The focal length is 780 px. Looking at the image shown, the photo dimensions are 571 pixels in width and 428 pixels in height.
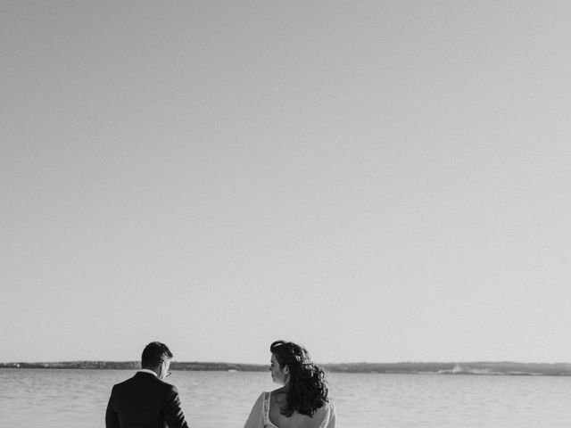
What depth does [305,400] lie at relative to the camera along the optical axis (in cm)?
474

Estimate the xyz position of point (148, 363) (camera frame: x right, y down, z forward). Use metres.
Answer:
(-1.03, 1.12, 5.83)

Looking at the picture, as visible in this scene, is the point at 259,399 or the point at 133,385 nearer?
the point at 259,399

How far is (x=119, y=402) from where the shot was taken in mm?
5719

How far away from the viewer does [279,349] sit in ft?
15.7

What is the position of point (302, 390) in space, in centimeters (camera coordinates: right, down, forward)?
(11, 108, 475)

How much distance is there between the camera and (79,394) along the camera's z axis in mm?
43531

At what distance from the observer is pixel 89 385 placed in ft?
197

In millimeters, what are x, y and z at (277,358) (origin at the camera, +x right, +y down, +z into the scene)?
(-52, 896, 4801)

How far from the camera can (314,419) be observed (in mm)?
4793

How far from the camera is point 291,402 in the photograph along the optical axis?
15.6 ft

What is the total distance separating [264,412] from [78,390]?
48425mm

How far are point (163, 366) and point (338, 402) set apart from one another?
37328 mm

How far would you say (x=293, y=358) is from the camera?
4.75 meters

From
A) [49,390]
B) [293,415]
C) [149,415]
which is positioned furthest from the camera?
[49,390]

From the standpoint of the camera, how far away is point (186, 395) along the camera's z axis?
46.4 metres

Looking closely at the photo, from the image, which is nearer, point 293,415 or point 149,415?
point 293,415

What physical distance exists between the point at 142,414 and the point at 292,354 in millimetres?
1544

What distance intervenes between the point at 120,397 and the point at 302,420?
1.61 metres

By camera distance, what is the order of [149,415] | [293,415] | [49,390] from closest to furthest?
[293,415], [149,415], [49,390]

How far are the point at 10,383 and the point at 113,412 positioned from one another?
196 feet

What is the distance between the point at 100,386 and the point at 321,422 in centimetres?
5681

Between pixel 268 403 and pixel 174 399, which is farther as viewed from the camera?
pixel 174 399
